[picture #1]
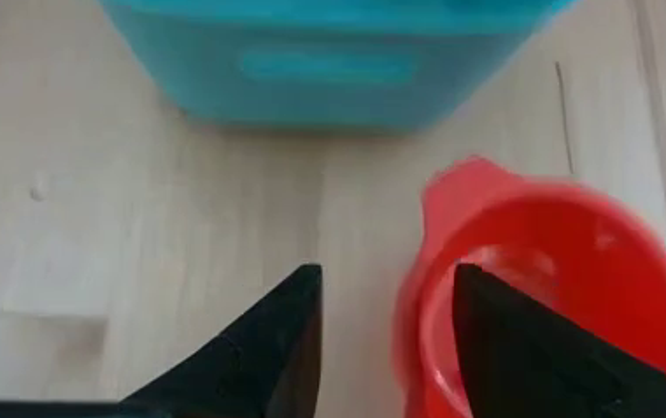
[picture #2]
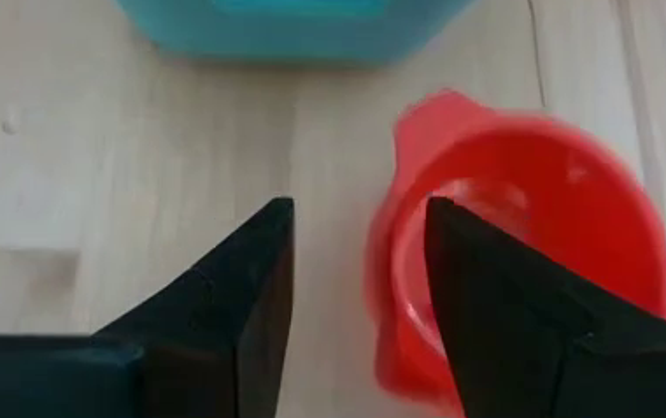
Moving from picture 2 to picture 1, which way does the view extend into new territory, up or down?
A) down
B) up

B

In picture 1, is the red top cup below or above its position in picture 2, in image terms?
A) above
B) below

B

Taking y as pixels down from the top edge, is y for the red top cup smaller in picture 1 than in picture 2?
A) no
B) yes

A

